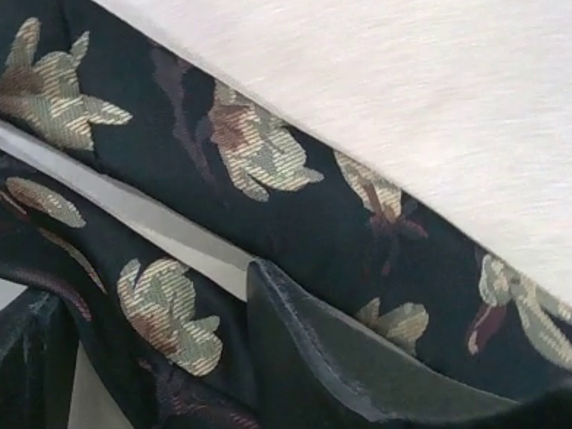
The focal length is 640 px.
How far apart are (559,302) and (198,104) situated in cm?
10.1

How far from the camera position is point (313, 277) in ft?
0.503

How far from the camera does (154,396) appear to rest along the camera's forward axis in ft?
0.474

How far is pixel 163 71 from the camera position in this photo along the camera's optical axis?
0.490 ft

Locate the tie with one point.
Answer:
(53, 97)

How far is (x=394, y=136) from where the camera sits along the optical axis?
0.535 feet

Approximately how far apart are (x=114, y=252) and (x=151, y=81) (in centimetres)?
4.2

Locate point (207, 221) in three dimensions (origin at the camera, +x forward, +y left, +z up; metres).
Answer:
(0.151, 0.019, -0.002)

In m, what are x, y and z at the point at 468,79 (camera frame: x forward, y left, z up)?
(0.167, -0.044, 0.033)

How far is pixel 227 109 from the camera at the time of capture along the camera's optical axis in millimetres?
152

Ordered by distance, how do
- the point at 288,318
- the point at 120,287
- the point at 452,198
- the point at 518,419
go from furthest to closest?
the point at 452,198, the point at 120,287, the point at 288,318, the point at 518,419

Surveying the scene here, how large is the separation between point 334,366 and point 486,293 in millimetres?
84

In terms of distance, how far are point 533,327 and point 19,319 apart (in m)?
0.120

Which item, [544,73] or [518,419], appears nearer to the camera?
[518,419]

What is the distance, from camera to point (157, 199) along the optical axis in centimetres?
15.0

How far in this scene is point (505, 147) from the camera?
0.168m

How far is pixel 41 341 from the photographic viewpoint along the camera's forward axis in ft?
0.327

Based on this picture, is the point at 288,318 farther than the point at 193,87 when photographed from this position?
No
